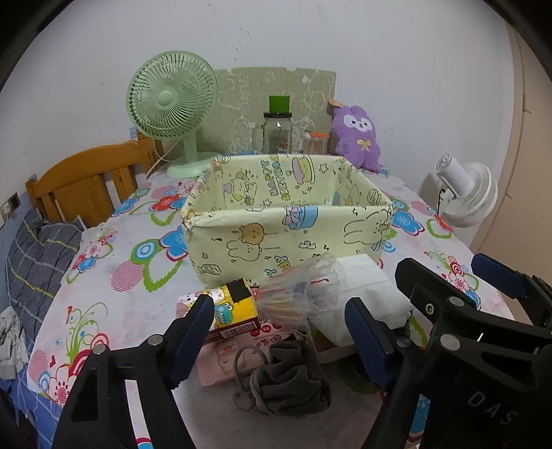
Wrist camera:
The spot at x=126, y=230 and the spot at x=205, y=125: which is further from the camera?
1. the spot at x=126, y=230 2. the spot at x=205, y=125
=> 2
The spot at x=308, y=282 or the spot at x=139, y=299: which one is farther away from the camera?
1. the spot at x=139, y=299 2. the spot at x=308, y=282
=> 1
What distance is the spot at x=322, y=308 from the camera at?
1. 210 mm 2. 79 mm 3. 129 mm
=> 3
Between the spot at x=139, y=299 and the spot at x=126, y=230, how far is it?
1. 1475 mm 2. 351 mm 3. 720 mm 4. 171 mm
=> 4
Could you estimate how far the spot at x=298, y=135 is from the camera?
1. 609 mm 2. 1118 mm
=> 1
what's the real distance the spot at x=177, y=124 to the spot at x=298, y=135
1. 204 mm 2. 378 mm 3. 59 mm 4. 110 mm
=> 2
